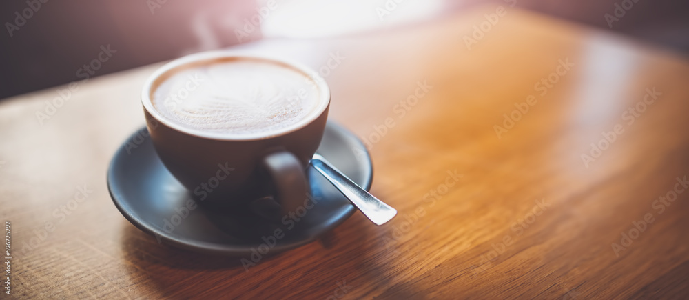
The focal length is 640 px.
| the gray saucer near 235,223 end-to-end length | 13.9 cm |
| the coffee cup near 236,125 grasp width | 9.6 cm |
| the coffee cup near 236,125 distance from viewpoint | 34.0 cm |
| sensor-to-gray saucer near 235,223 distance | 34.4 cm |
| the spoon handle near 355,192 distance from viewpoint | 34.2 cm |
